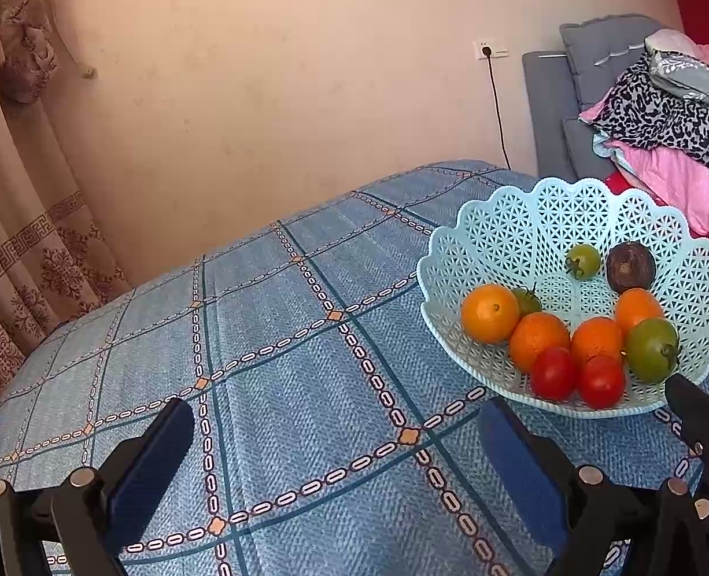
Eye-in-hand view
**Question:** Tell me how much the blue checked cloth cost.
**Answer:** Can't tell from the photo

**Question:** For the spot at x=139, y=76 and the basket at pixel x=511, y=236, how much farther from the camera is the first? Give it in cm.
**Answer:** About 50.9 cm further away.

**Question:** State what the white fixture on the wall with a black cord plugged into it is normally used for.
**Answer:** Supplying electrical power

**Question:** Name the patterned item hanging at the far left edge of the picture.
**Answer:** A curtain

